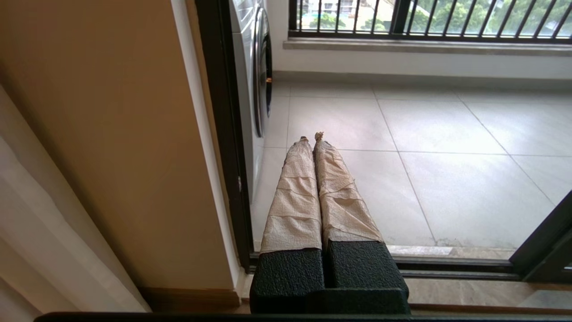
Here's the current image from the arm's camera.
Guess how far point column 66, row 235 is from the lens. In cm, please.
=> 55.3 centimeters
Guess how far point column 519, row 236 is from the lens. In cm, please.
=> 115.4 centimeters
Guess how far point column 285, row 125 is from the lens. In cm, please.
=> 173.9 centimeters
Guess how far point column 433, row 183 is from the lens. In cm, please.
=> 138.5 centimeters
Guess how far point column 276, row 87 is from the lens. In cm, please.
=> 206.0 centimeters
Guess how far point column 8, row 148 is from the lens. In cm, please.
=> 44.1 centimeters
